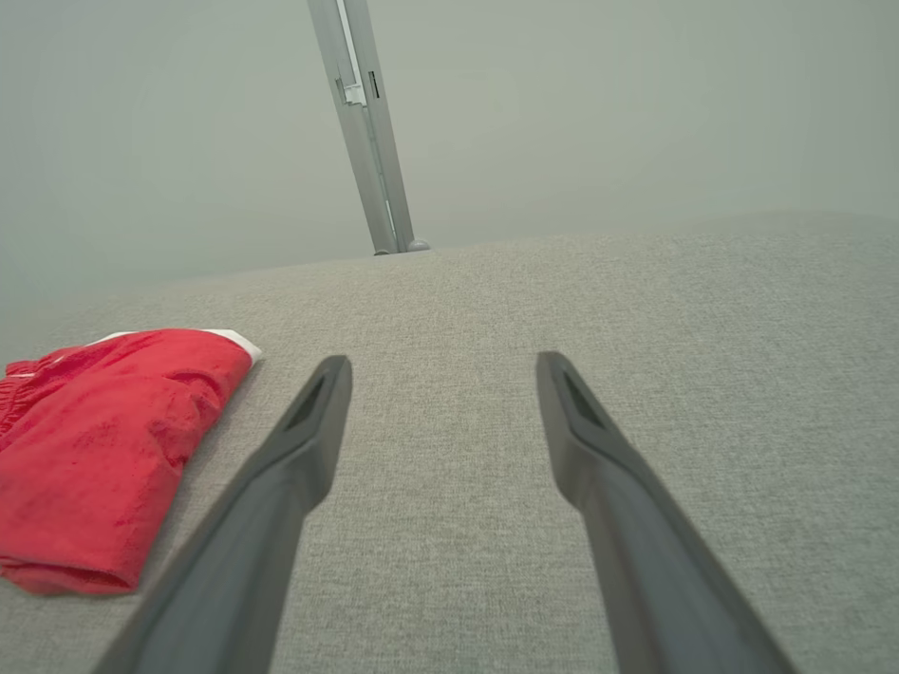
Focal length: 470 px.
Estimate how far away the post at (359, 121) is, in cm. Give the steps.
True size ≈ 7.6 cm
Endpoints: (340, 126), (389, 114)
Size in pixels = √((389 − 340)² + (126 − 114)²) = 50 px
Depth = focal length × true size ÷ size in pixels = 470 × 7.6 ÷ 50 = 71.4 cm
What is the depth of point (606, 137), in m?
0.678
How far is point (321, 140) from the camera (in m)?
0.716
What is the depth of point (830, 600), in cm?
15.5
